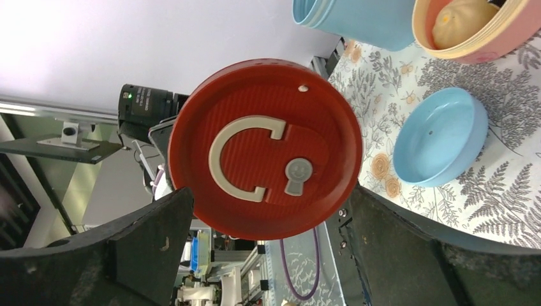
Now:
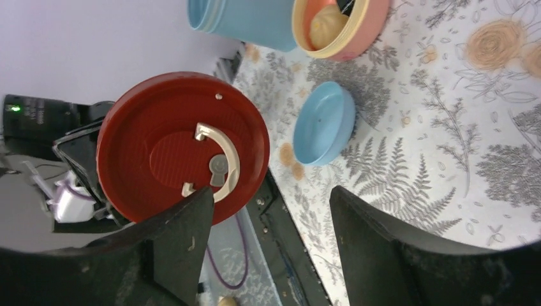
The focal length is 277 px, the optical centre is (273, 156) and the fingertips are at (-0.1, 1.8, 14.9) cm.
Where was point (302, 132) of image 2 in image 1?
[405, 144]
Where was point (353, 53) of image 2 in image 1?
[494, 54]
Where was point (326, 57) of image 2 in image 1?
[453, 57]
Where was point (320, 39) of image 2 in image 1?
[448, 36]
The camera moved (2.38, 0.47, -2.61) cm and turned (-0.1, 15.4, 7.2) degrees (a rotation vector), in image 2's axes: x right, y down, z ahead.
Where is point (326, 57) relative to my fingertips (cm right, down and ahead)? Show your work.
Match in image 1: (453, 57)
Lens distortion: small, but the parallax is too slight for a reliable depth
Depth by eye: about 32.9 cm
Right of the camera: about 6.4 cm
Down from the camera: about -11.9 cm
Offset = (right, down, depth) - fingertips = (6.4, -11.9, 32.9) - (-0.1, 1.8, 14.9) = (6.5, -13.7, 18.0) cm
Between the fingers? no
